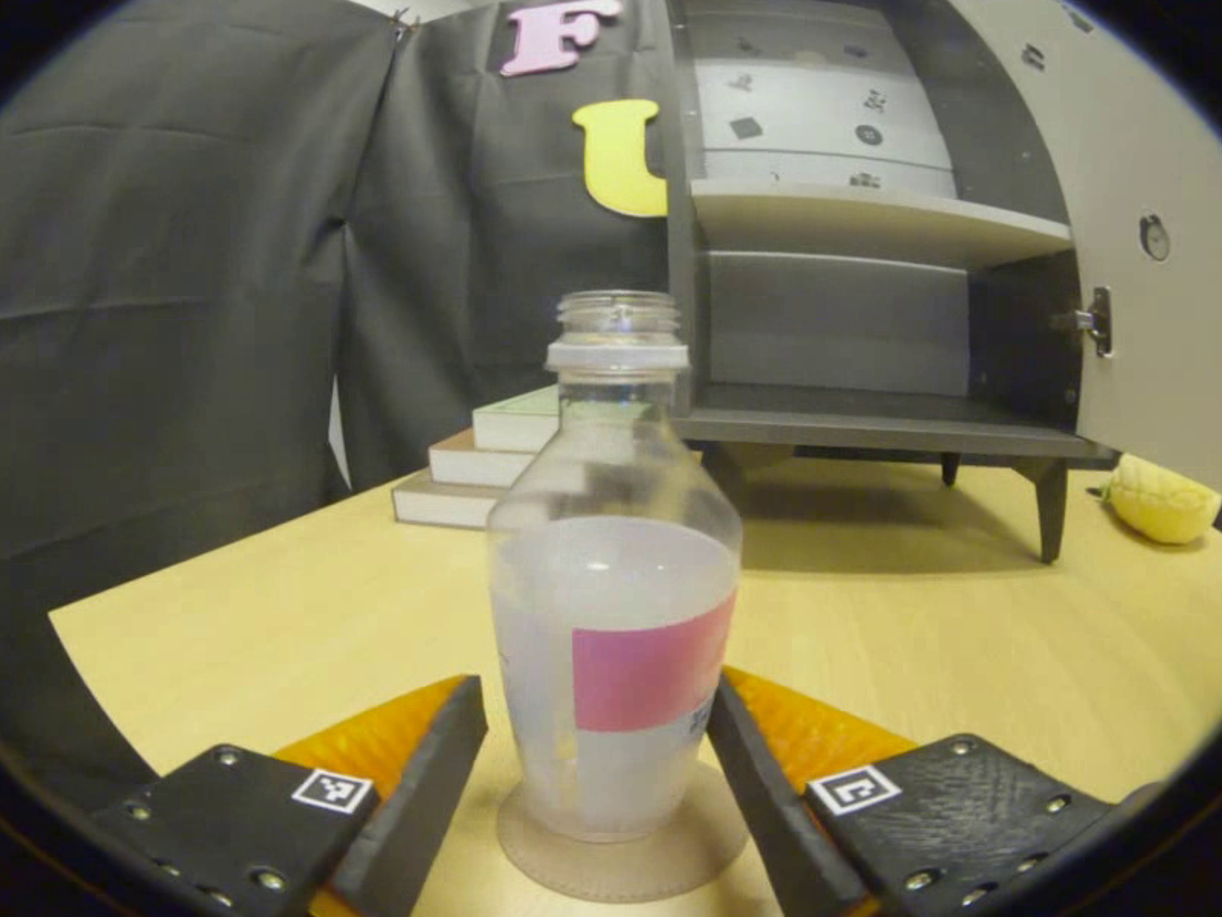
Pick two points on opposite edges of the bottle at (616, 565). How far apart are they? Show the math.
Physical span ≈ 5.4 cm
Edges: (491, 572), (739, 559)
Span in pixels = √((739 − 491)² + (572 − 559)²) = 248 px
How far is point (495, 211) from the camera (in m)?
0.850
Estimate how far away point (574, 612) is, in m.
0.090
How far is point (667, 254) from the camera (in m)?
0.793
